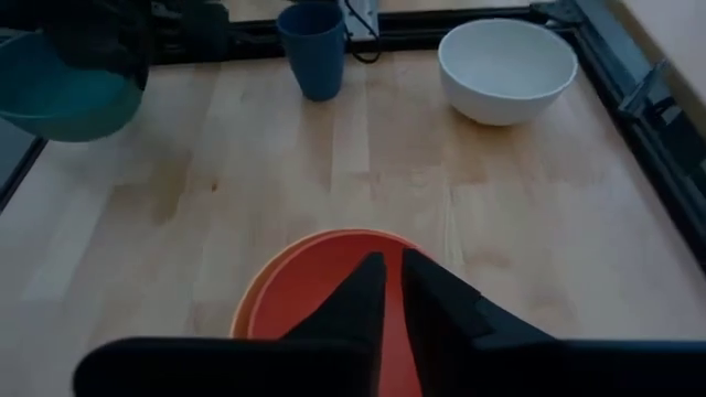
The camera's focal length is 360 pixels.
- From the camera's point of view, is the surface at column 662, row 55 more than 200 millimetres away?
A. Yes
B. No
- A. Yes
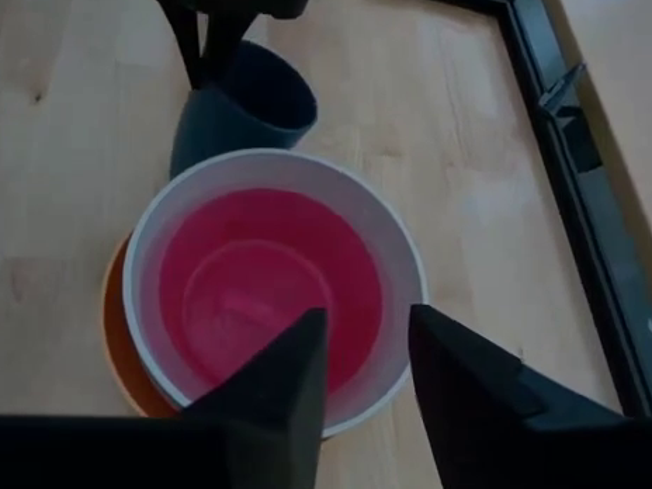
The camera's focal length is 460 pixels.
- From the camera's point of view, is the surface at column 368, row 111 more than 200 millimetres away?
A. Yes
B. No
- A. Yes
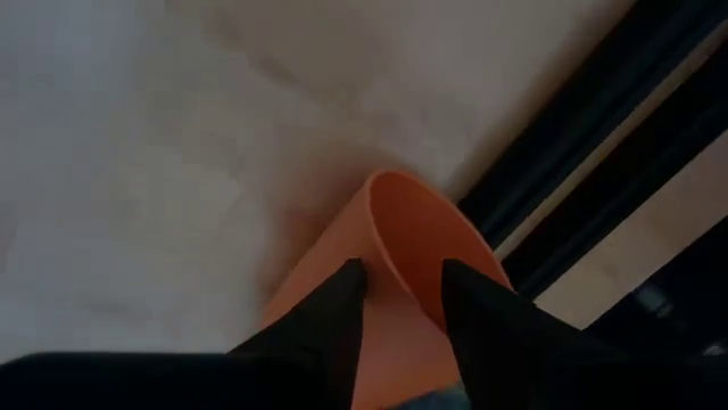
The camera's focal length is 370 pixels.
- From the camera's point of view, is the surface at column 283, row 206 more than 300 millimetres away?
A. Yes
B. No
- B. No
